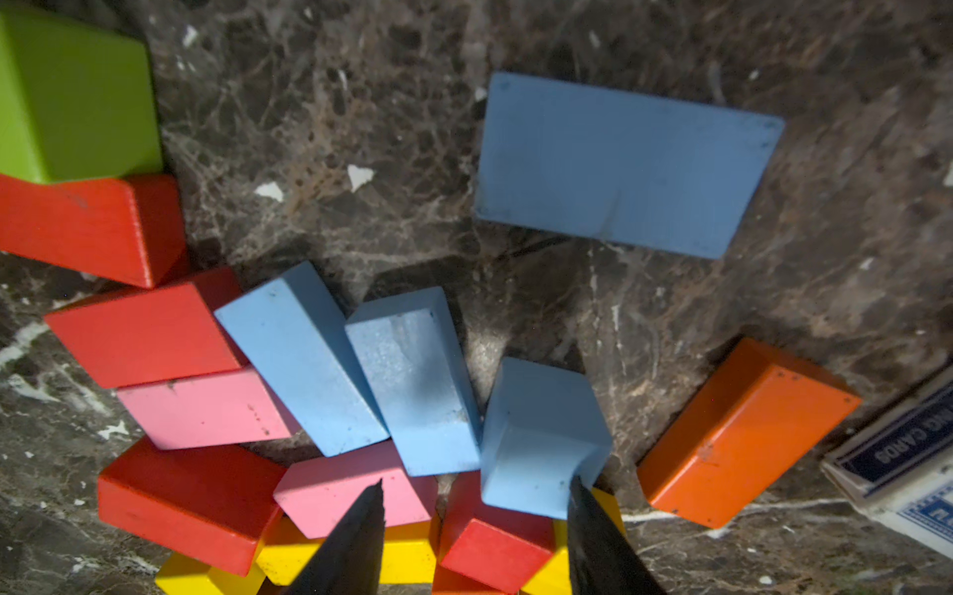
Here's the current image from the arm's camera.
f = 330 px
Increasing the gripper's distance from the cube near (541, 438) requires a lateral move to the left.
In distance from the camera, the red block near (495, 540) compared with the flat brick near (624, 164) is farther.
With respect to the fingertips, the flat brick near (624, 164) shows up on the right side of the frame.
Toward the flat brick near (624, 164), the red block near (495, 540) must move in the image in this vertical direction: up.
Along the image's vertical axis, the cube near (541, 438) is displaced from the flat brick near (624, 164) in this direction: down.
